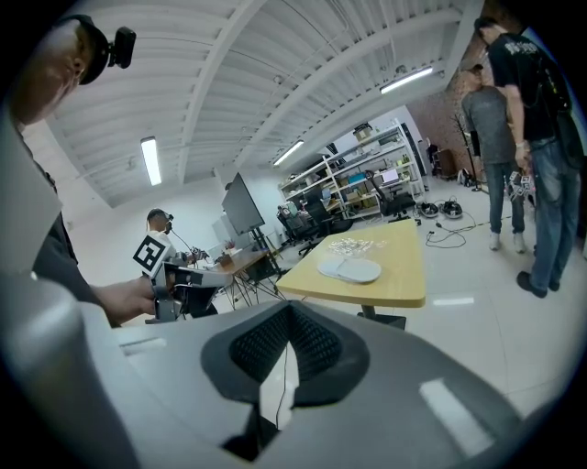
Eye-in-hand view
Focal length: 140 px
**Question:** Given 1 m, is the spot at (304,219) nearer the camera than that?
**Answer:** No.

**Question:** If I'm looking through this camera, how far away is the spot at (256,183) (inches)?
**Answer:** About 156.7 in.

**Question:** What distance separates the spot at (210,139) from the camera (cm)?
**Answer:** About 213.2 cm.

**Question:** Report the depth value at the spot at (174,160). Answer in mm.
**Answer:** About 2047 mm.

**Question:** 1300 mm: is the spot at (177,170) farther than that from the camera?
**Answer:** Yes.

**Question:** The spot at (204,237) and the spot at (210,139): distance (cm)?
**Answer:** About 206.1 cm.

